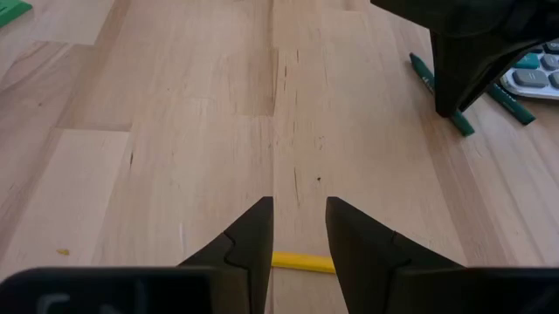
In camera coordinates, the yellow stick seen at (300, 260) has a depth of 0.151 metres.
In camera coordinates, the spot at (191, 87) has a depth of 0.206 metres.
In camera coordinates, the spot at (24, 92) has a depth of 0.188 metres.
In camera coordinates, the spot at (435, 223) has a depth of 0.173 metres.
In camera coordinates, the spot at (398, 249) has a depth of 0.065 metres.
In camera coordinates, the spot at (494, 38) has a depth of 0.158 metres.
